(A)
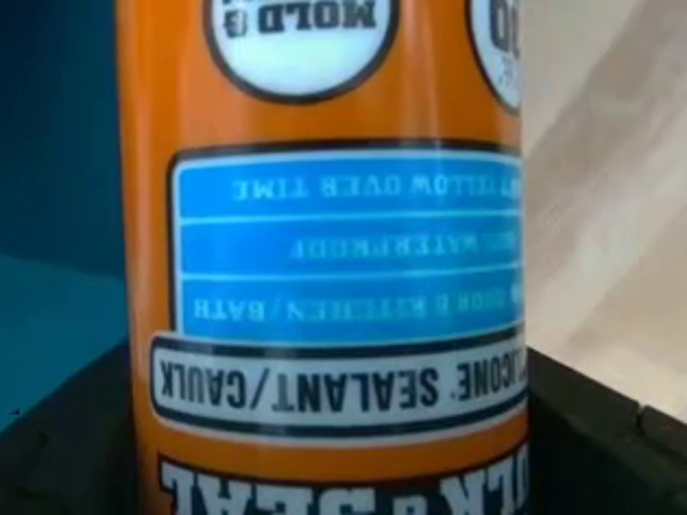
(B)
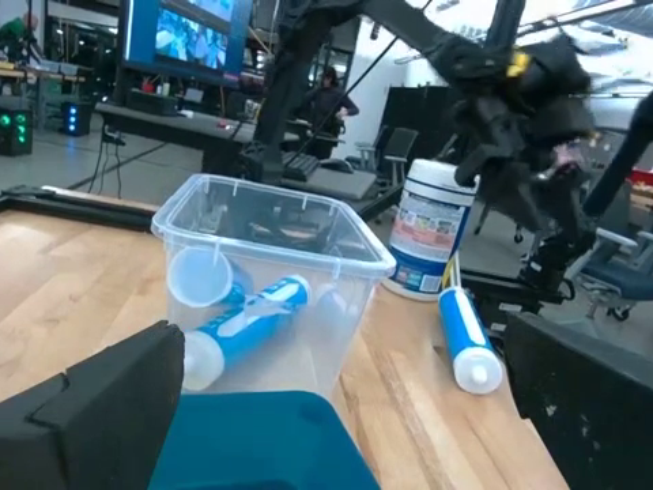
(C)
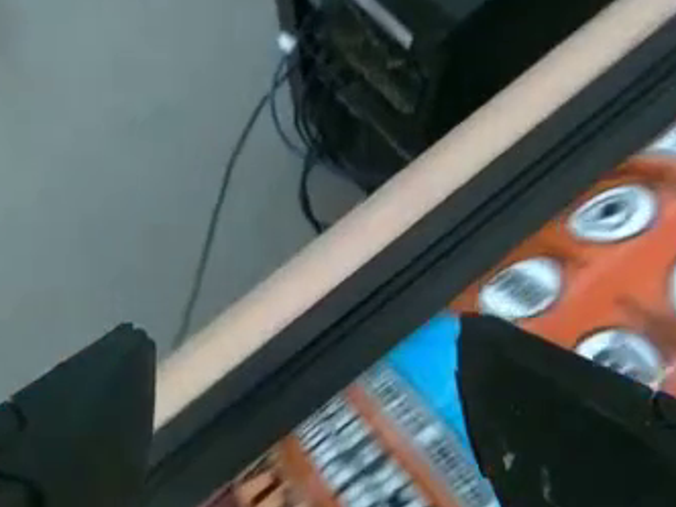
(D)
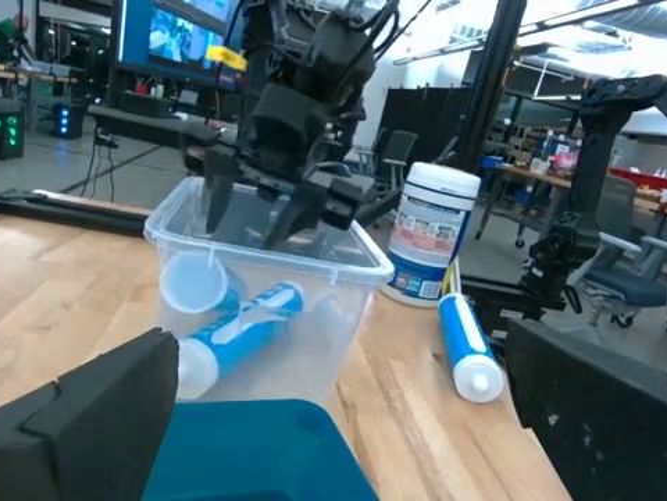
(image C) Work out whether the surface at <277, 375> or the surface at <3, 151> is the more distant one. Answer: The surface at <3, 151>.
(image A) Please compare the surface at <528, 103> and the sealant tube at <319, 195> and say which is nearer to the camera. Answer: The sealant tube at <319, 195>.
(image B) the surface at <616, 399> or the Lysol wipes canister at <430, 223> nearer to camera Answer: The surface at <616, 399>.
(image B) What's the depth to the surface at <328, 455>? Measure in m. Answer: 0.28 m.
